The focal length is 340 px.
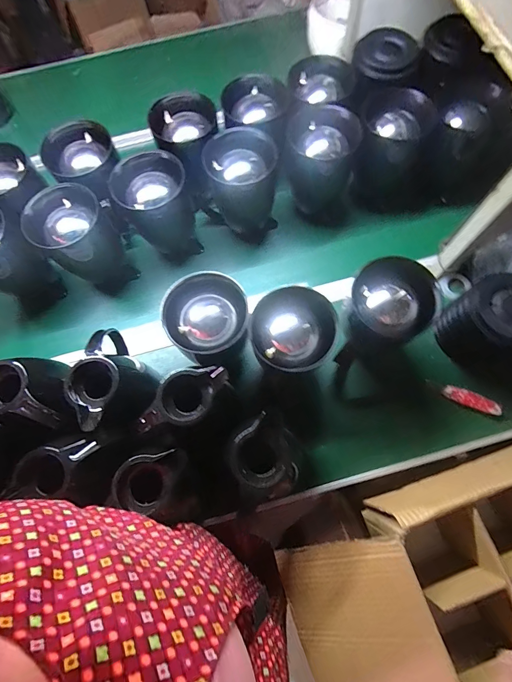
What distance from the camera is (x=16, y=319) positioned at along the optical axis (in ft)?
2.24

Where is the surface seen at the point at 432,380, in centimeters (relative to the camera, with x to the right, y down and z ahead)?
(33.4, 7.5, 64.2)

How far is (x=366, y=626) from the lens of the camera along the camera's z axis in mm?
482

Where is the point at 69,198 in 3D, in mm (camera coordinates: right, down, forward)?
(-325, -248, 591)

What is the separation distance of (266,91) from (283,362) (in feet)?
1.77

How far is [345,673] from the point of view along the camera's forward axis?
1.644 ft

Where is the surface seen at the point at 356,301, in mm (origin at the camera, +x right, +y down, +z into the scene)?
(156, -61, 524)

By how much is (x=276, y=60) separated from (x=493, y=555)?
121.4cm

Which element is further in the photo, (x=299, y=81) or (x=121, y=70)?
(x=121, y=70)

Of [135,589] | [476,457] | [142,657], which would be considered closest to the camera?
[142,657]

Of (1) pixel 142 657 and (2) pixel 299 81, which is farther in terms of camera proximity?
(2) pixel 299 81

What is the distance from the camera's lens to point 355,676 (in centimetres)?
49.2

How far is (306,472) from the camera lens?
1.970 ft

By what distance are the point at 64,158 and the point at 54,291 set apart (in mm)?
248

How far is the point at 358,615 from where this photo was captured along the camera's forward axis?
1.604 ft

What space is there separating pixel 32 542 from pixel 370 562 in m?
0.43

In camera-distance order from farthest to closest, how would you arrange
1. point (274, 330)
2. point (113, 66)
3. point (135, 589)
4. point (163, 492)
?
point (113, 66)
point (274, 330)
point (163, 492)
point (135, 589)

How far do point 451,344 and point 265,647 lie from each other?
0.56 meters

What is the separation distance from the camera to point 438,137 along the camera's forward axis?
0.65 meters

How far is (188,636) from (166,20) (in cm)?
162.2

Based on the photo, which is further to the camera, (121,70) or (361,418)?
(121,70)

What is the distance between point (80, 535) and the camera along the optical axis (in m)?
0.27

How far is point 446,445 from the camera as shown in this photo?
0.60 m
